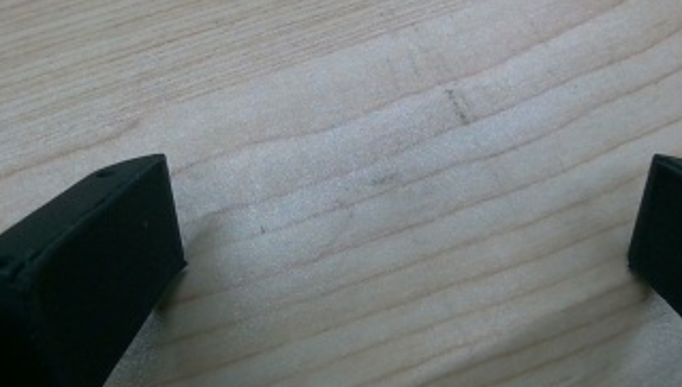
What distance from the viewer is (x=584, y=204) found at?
10.7cm

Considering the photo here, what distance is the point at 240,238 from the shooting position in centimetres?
10.9

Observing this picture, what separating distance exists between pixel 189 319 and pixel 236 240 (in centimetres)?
2.0

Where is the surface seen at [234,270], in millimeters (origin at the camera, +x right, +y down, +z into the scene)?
(-24, 17, 107)

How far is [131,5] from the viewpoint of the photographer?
13.3 cm

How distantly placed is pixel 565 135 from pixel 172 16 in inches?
4.33

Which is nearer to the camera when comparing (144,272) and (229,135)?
(144,272)

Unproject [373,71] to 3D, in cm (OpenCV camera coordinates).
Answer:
(0.9, -3.2, 12.2)

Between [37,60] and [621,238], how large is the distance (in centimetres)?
15.4

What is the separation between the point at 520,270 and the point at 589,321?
18 millimetres

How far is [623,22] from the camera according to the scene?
4.64 inches

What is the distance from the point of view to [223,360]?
10.0 cm

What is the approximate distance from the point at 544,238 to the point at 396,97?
0.166ft

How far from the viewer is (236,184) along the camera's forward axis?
0.11 m

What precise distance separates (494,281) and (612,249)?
1.15 inches

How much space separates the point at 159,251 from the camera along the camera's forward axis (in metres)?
0.08

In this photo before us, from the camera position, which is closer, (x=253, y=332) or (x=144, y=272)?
(x=144, y=272)

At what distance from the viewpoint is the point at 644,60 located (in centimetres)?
11.4

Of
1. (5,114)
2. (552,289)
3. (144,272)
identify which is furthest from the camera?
(5,114)

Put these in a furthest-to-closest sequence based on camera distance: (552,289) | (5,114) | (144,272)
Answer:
(5,114), (552,289), (144,272)

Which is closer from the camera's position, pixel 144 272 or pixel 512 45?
pixel 144 272

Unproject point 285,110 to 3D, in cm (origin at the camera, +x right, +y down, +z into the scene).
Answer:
(-1.4, -2.1, 12.0)

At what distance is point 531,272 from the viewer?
103 mm
